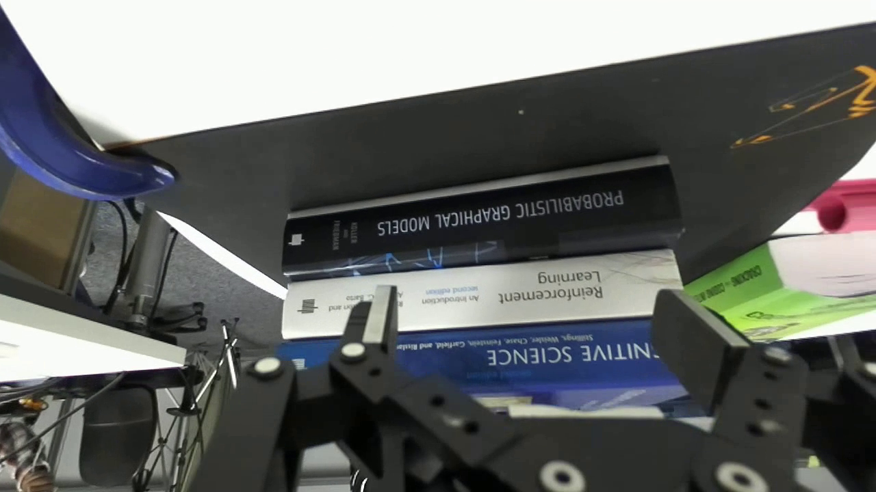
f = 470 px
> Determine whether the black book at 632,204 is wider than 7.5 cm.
no
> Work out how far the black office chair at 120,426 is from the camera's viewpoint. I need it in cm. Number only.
252.3
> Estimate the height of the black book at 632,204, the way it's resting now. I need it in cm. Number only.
4.7
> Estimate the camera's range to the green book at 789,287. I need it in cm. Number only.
37.8
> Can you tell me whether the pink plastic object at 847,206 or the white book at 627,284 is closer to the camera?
white book
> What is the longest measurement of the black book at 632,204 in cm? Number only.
23.7
